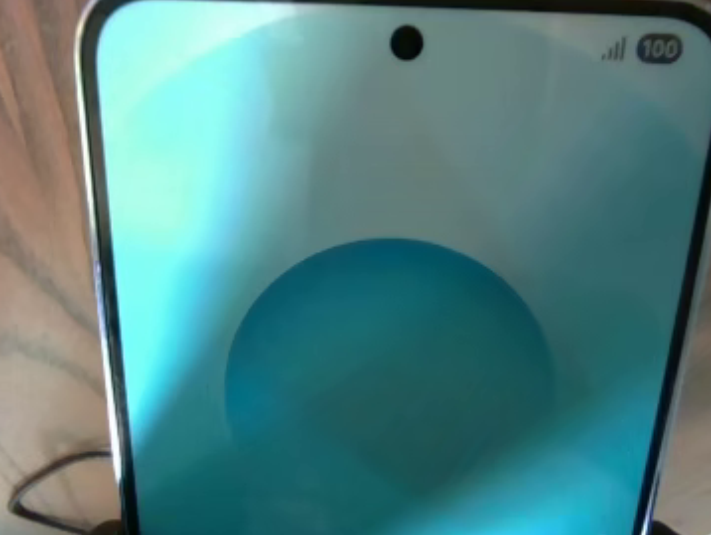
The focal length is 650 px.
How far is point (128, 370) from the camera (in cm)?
8.0
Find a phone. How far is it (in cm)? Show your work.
Pixel: (404, 166)
Edges: (102, 335), (686, 335)
Apparent size = 686 - 102 = 584 px
Actual size: about 7.0 cm
Distance = focal length * actual size / apparent size = 650 * 7.0 / 584 = 7.8 cm
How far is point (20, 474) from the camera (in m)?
0.381
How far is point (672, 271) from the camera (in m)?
0.073
